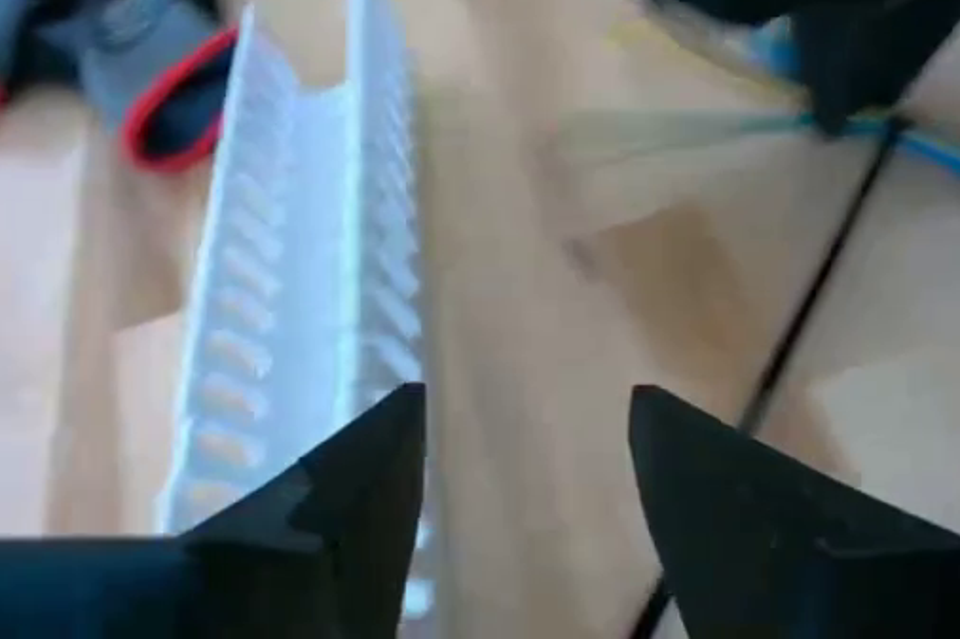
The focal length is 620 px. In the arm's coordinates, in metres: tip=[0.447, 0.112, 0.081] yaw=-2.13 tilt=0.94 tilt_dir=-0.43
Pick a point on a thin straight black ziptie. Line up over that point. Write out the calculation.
Thin straight black ziptie: at (797, 325)
Going straight down, the gripper lands at: (559, 517)
Gap right in the image ≈ 0.078 m
Gap up in the image ≈ 0.054 m
Image right, in the arm's axes = (cos(yaw), sin(yaw)) = (cos(-2.13), sin(-2.13)) = (-0.531, -0.848)
Image up, in the arm's axes = (-sin(yaw), cos(yaw)) = (0.848, -0.531)
Move = gap right · image right + gap up · image up = 0.078 · (-0.531, -0.848) + 0.054 · (0.848, -0.531) = (0.004, -0.095) m
Target = tip + move = (0.447, 0.112) + (0.004, -0.095) = (0.451, 0.017) m
Length of the move = √(0.004² + (-0.095)²) = 0.095 m
Lined up to begin with (within 0.02 m)? 0.095 ≥ 0.02, so no
